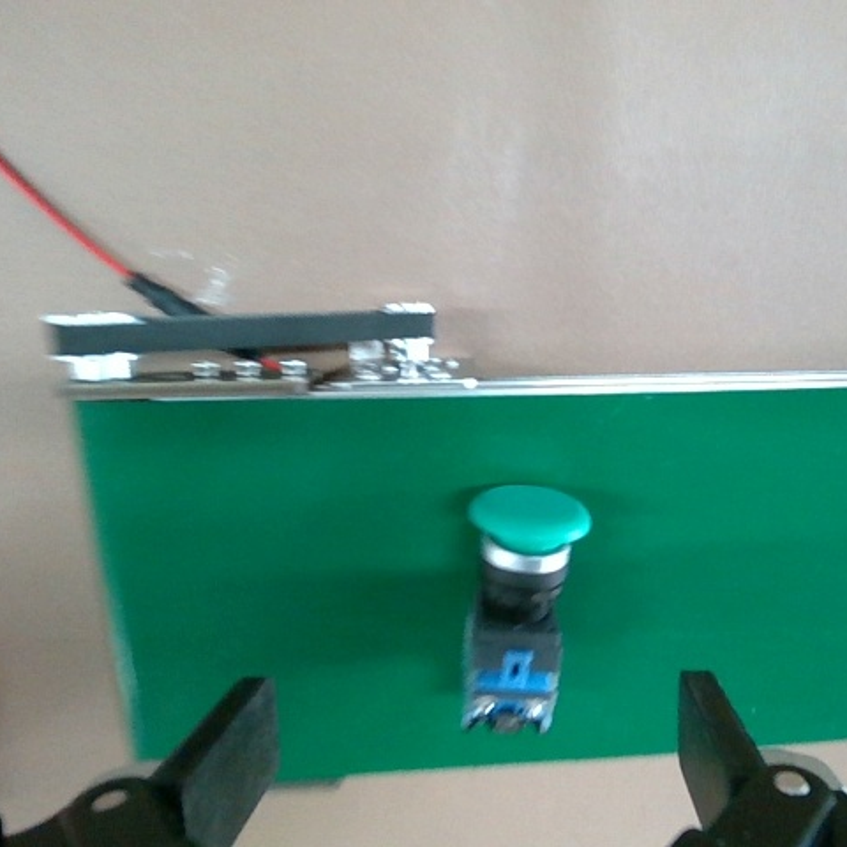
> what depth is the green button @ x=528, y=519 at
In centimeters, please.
~22 centimeters
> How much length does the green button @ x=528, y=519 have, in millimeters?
~40 millimeters
